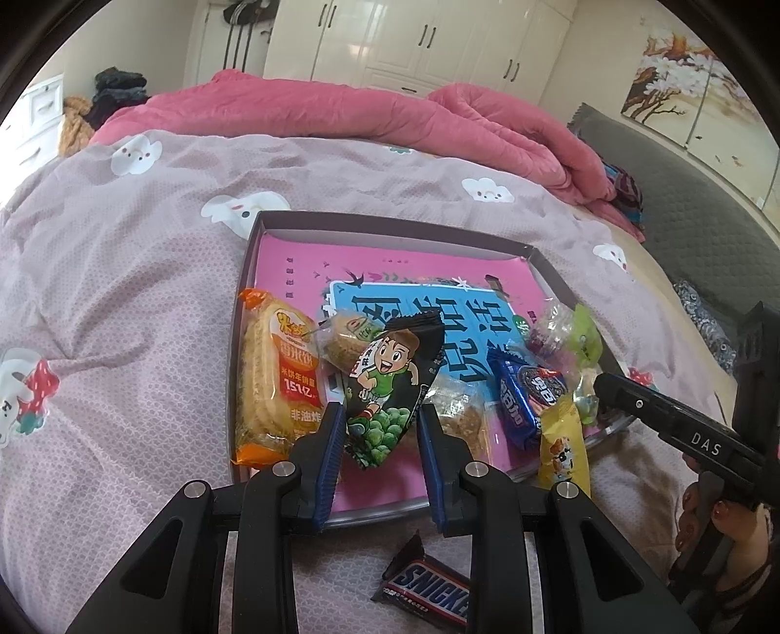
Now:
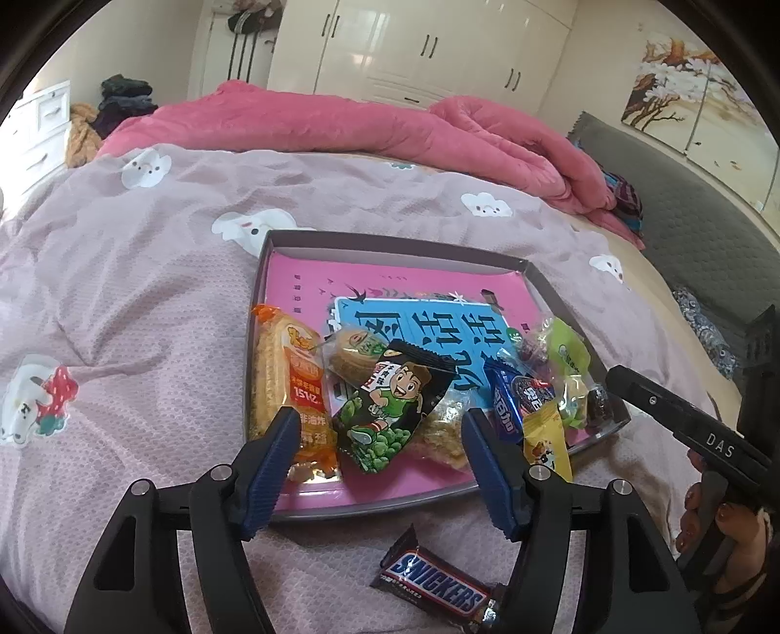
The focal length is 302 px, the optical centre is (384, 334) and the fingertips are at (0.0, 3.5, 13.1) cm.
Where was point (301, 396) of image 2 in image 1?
[292, 390]
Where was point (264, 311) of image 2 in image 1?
[252, 296]
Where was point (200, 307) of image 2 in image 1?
[185, 293]
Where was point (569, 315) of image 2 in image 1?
[577, 304]
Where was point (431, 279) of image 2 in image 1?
[433, 263]
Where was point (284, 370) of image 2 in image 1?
[273, 361]
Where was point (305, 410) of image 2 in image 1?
[298, 406]
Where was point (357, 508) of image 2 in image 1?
[354, 515]
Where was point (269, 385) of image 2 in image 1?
[256, 377]
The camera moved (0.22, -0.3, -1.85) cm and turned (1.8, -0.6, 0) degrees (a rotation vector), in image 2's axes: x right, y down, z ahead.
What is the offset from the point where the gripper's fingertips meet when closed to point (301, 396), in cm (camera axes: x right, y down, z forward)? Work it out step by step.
Match in image 1: (292, 390)
Lens distortion: small
Without the rotation = (292, 390) rotated by (-1.8, 0.6, 0) degrees = (295, 400)
Disparity in x = 295 − 301 = -6 px, too small to triangulate
Depth ≈ 15.0 cm
Right of the camera ≈ -4.3 cm
Down from the camera ≈ 3.2 cm
From the fingertips = (right, down, depth) − fingertips = (-4.3, 3.2, 15.0) − (0.0, 3.5, 13.1) = (-4.3, -0.3, 1.9) cm
Between the fingers? no
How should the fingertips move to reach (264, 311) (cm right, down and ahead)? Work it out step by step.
Match in image 1: (252, 296)
Lens distortion: small
Without the rotation = (252, 296) rotated by (-1.8, 0.6, 0) degrees = (256, 306)
Disparity in x = 256 − 264 = -8 px, too small to triangulate
Depth ≈ 17.3 cm
Right of the camera ≈ -7.2 cm
Down from the camera ≈ -1.4 cm
From the fingertips = (right, down, depth) − fingertips = (-7.2, -1.4, 17.3) − (0.0, 3.5, 13.1) = (-7.2, -4.9, 4.2) cm
Between the fingers? no
